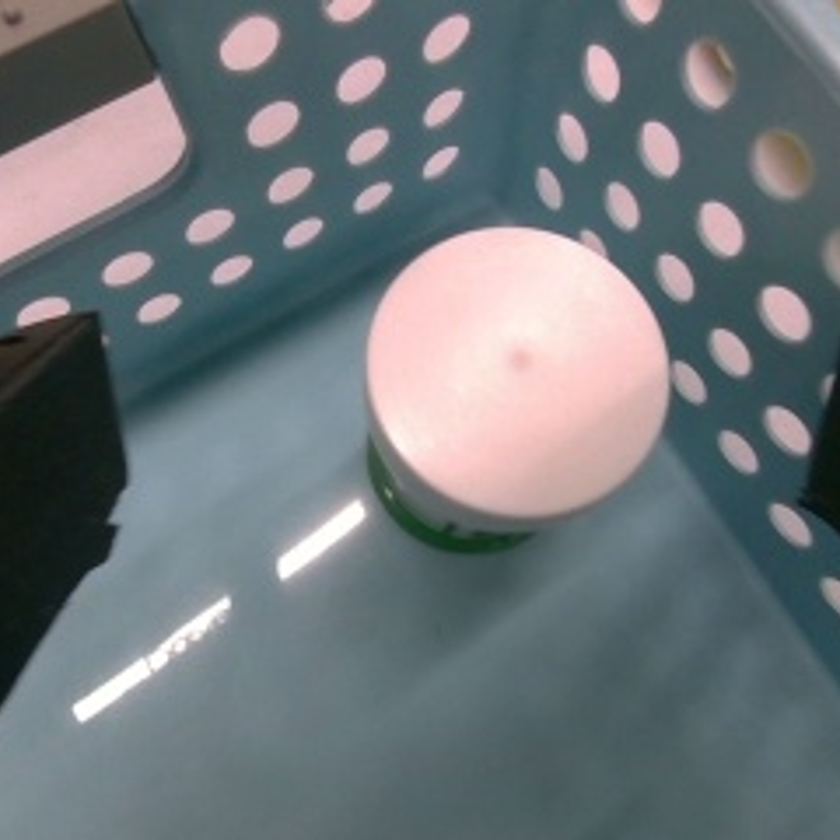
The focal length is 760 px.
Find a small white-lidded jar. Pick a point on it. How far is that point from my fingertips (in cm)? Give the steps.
Where the fingertips would meet: pixel (450, 387), depth ≈ 10.8 cm
Small white-lidded jar: pixel (509, 372), depth ≈ 10.0 cm
Ahead = object depth - fingertip depth = 10.0 - 10.8 = -0.8 cm
Right of the fingertips ≈ 0.7 cm
Down from the fingertips ≈ -0.2 cm
Straight-line distance = sqrt(ahead^2 + right^2 + down^2) = sqrt((-0.8)^2 + 0.7^2 + (-0.2)^2) = 1.1 cm
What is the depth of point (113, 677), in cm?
14.1
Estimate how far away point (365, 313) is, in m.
0.159
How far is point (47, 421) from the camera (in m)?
0.074
